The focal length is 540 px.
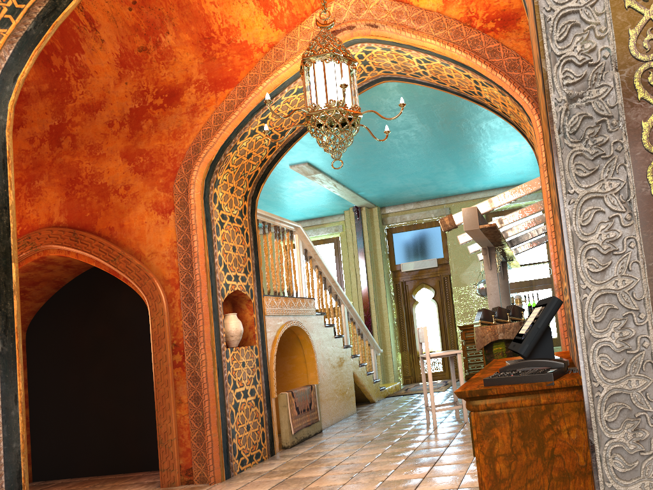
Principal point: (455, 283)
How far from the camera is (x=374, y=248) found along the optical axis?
13229 mm

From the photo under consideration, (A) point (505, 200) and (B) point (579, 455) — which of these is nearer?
(B) point (579, 455)

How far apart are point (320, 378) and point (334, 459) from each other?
241cm

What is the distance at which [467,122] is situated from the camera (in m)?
8.55

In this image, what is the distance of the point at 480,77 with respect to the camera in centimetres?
554

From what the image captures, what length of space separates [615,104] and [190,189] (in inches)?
202

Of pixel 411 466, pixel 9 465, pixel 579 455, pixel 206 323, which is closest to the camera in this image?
pixel 579 455

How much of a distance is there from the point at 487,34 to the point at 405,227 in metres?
8.45

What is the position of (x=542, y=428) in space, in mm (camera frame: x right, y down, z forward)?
(324, 535, 2012)

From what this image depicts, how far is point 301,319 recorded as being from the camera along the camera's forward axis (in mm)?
7827

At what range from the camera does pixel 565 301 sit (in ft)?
8.82

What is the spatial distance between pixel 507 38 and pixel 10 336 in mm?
4692

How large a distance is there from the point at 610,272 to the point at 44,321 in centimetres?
776

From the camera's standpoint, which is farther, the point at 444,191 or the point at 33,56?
the point at 444,191

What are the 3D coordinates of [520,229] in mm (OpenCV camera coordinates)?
(1013, -887, 8836)

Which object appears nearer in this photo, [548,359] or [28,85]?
[548,359]

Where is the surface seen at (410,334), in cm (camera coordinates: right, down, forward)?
(-114, 126, 1353)

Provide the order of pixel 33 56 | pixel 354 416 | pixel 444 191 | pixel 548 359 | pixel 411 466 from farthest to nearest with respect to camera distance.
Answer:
pixel 444 191, pixel 354 416, pixel 411 466, pixel 33 56, pixel 548 359

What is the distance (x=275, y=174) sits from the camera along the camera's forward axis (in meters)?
9.92

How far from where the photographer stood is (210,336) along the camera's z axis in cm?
567

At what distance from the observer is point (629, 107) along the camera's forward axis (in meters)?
1.94

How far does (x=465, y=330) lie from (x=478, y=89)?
7.29 metres

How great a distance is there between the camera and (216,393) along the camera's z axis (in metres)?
5.65
